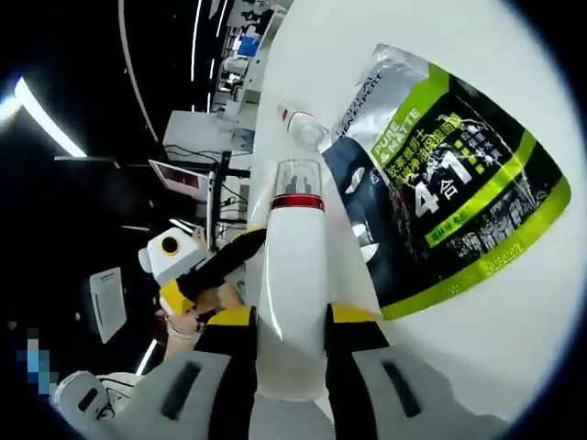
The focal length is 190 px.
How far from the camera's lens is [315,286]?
95mm

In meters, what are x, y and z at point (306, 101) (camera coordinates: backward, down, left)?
(-0.227, -0.162, -0.022)

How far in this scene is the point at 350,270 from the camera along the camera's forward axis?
13.1cm

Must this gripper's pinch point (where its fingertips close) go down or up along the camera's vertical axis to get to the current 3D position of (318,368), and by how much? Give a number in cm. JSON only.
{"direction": "down", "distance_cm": 2.3}

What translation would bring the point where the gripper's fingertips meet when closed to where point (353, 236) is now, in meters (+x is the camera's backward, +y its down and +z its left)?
(-0.004, -0.044, -0.033)

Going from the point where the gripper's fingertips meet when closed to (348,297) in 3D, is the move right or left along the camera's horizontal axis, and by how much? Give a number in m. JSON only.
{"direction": "right", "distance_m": 0.031}

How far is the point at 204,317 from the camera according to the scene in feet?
0.74

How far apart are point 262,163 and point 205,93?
17.736 feet

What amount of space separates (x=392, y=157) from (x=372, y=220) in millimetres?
40

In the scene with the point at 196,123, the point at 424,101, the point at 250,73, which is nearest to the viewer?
the point at 424,101

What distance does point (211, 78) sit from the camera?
12.414ft

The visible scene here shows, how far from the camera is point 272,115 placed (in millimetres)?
412

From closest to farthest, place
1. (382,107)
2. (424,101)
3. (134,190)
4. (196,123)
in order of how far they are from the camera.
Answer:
1. (424,101)
2. (382,107)
3. (134,190)
4. (196,123)

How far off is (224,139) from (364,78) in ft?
13.82

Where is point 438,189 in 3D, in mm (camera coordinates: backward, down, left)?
(-67, -14, -66)

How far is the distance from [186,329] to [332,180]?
0.29 metres

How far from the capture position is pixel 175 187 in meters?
0.79

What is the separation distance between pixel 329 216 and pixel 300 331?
0.334 ft

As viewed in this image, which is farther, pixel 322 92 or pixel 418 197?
pixel 322 92

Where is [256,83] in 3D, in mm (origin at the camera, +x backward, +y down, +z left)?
(-2260, -1965, 493)

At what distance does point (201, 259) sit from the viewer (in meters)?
0.23

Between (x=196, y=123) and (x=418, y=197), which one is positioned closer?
(x=418, y=197)

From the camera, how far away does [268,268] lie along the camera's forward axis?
0.324 feet

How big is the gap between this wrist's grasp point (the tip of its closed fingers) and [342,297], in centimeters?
2.9

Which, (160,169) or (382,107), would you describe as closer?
(382,107)

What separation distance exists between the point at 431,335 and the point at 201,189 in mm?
836

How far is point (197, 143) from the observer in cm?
361.2
